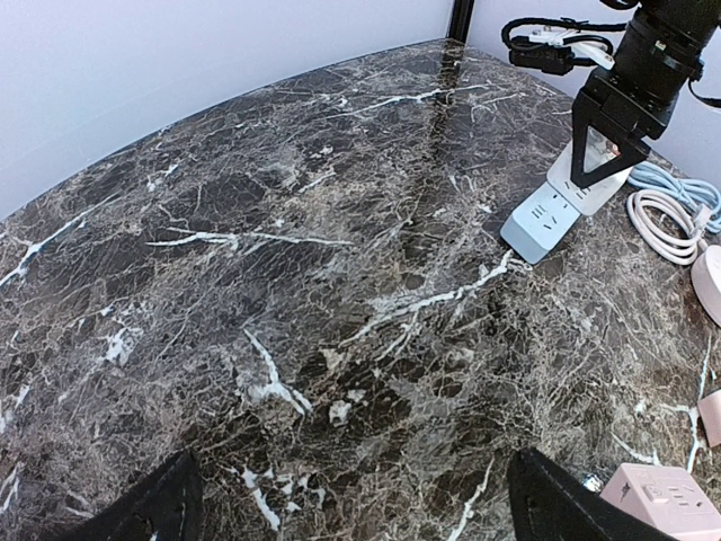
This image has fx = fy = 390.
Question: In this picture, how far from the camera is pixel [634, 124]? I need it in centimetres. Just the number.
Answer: 20.1

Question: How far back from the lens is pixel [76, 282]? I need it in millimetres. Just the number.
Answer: 263

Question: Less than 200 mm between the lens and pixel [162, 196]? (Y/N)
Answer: N

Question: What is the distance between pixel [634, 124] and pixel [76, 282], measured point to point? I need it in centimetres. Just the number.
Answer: 43.8

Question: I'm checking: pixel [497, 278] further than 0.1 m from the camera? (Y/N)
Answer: Y

